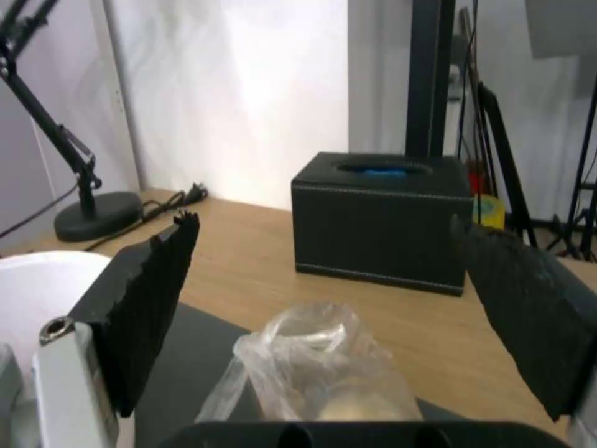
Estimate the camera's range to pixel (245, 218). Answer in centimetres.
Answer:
Roughly 55.3 cm.
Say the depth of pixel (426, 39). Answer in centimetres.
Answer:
The depth is 50.3 cm.
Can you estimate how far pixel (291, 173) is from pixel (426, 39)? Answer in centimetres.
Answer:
The distance is about 28.2 cm.
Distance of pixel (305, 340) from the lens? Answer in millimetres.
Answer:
Pixel (305, 340) sits about 183 mm away.
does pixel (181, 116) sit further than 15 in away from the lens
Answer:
Yes.
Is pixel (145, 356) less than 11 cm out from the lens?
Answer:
Yes.
